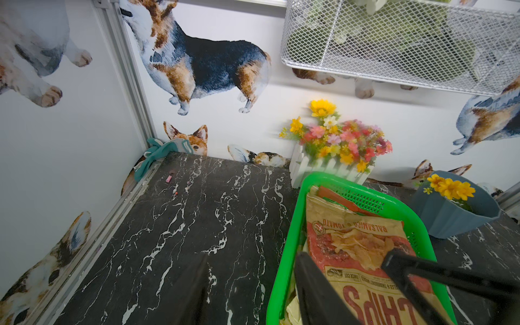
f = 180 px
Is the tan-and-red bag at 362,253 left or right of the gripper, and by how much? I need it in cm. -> right: 20.6
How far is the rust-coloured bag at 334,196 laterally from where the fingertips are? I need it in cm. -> right: 19.8
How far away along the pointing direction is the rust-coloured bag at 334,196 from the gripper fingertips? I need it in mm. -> 298
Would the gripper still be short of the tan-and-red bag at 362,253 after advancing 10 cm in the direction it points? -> yep
